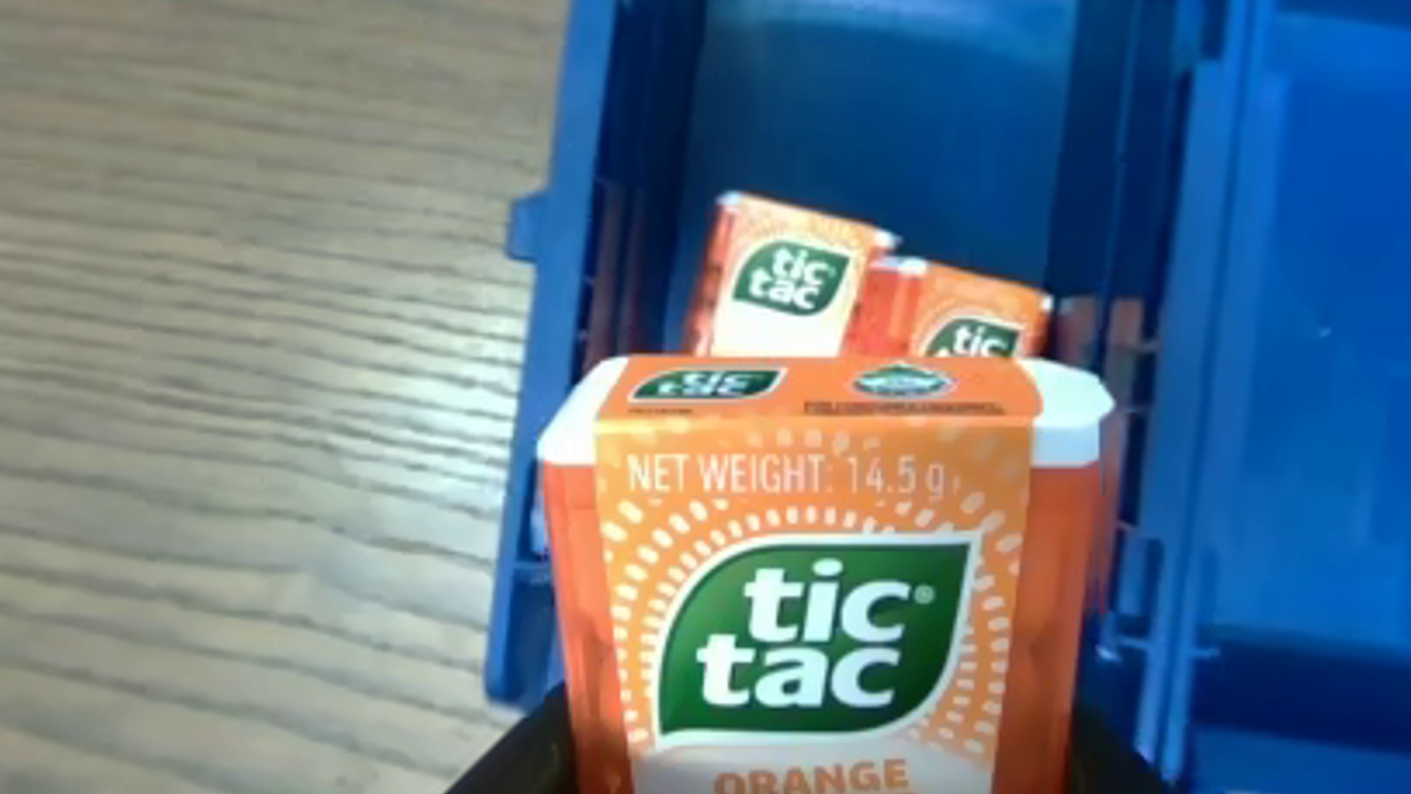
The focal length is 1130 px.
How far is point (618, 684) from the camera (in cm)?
7.8
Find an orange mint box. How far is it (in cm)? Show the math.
Pixel: (826, 511)
Endpoints: (566, 662), (1072, 662)
Apparent size = 1072 - 566 = 506 px
Real size ≈ 3.5 cm
Distance from the camera = focal length · real size / apparent size = 1130 · 3.5 / 506 = 7.8 cm
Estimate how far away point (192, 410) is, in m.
0.249
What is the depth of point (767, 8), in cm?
24.6
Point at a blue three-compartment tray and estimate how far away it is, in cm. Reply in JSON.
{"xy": [1381, 71], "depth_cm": 24.2}
